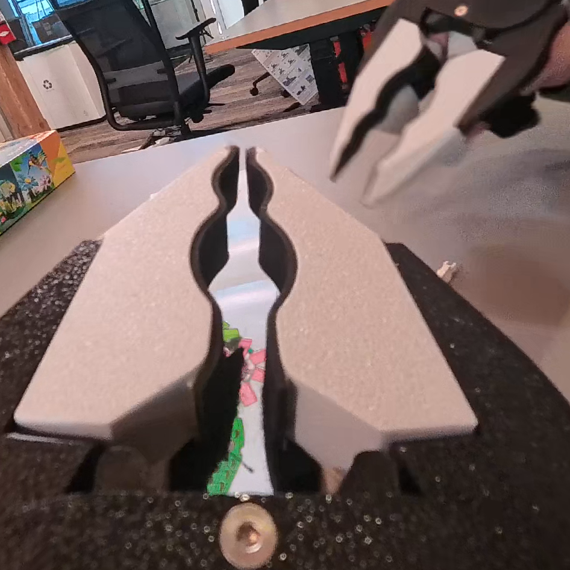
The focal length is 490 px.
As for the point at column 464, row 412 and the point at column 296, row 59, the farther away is the point at column 296, row 59.
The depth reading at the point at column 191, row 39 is 1907 millimeters.
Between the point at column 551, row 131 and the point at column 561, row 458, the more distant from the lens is the point at column 551, row 131.
